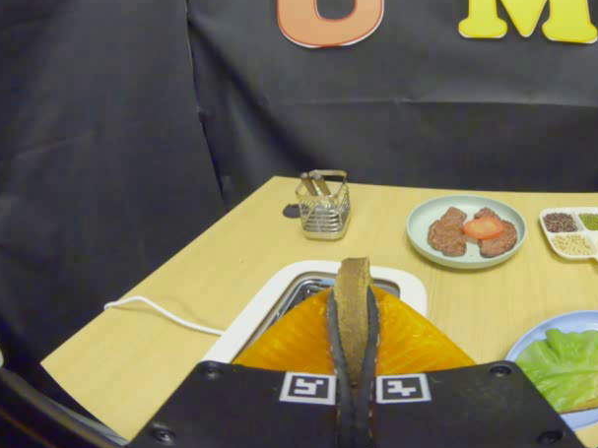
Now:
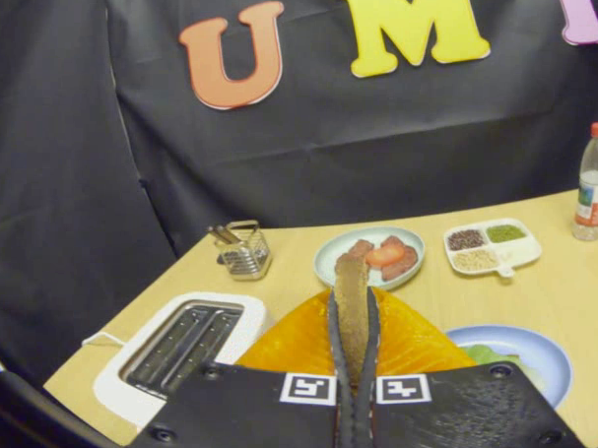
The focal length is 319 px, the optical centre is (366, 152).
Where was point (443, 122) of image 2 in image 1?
[544, 99]
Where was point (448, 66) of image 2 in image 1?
[556, 44]
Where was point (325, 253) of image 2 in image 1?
[415, 218]
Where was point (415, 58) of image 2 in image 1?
[525, 29]
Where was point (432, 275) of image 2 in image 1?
[531, 255]
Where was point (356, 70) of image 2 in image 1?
[463, 29]
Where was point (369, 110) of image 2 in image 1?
[470, 73]
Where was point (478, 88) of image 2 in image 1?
[580, 72]
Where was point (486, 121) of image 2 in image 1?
[583, 106]
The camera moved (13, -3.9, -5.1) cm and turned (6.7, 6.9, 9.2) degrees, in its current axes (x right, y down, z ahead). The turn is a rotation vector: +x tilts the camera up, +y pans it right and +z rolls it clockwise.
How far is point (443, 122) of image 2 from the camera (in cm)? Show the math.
In image 1: (544, 99)
Lens distortion: too large to triangulate
Depth ≈ 79.1 cm
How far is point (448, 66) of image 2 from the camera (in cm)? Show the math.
In image 1: (556, 44)
Lens distortion: too large to triangulate
Depth ≈ 76.1 cm
